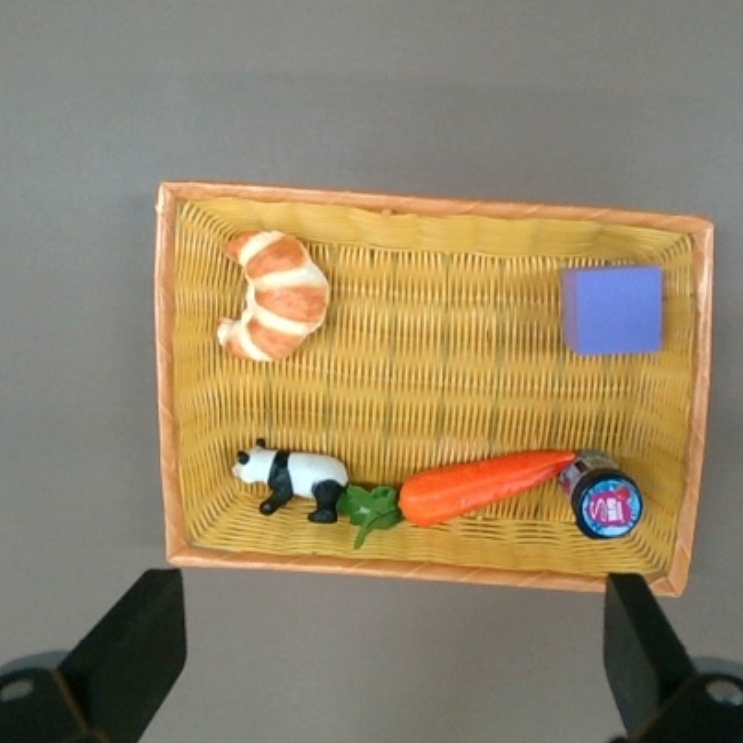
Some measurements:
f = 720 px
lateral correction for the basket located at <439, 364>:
right
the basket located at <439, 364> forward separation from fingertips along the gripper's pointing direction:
41 cm
